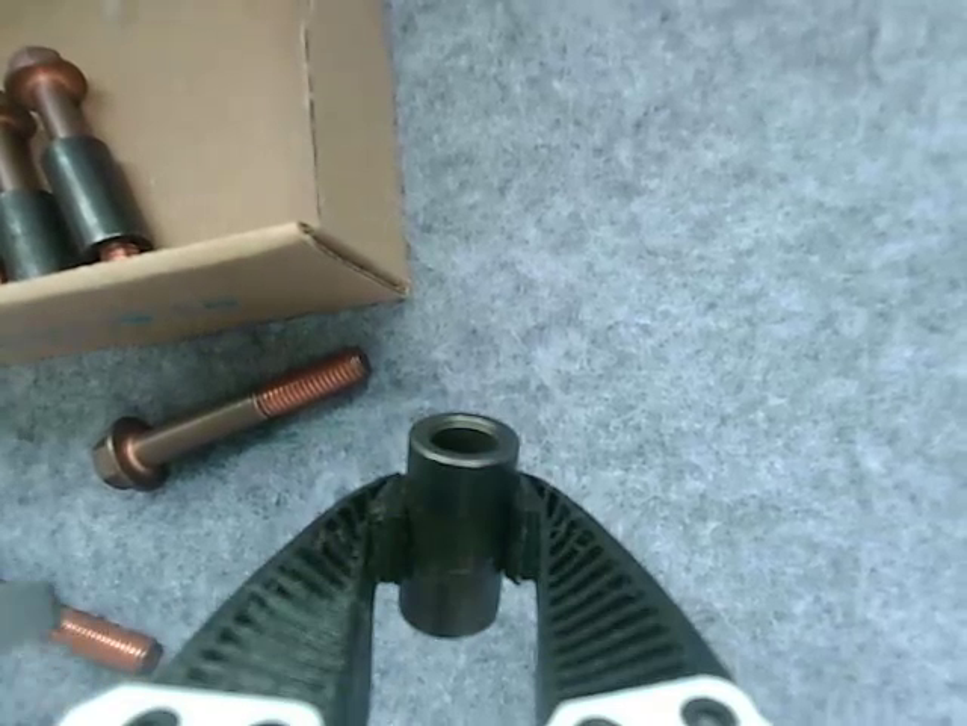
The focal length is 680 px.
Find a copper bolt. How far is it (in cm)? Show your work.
Position in the image: (136, 452)
Edge pixels: (95, 467), (350, 388)
Apparent size = √((350 − 95)² + (467 − 388)²) = 267 px
Actual size ≈ 6.9 cm
Distance from the camera = focal length × actual size ÷ apparent size = 680 × 6.9 ÷ 267 = 17.6 cm
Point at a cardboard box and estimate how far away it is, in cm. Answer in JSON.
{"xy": [244, 112], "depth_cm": 19.3}
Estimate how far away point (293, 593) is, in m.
0.09
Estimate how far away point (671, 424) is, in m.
0.16
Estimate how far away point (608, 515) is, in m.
0.16
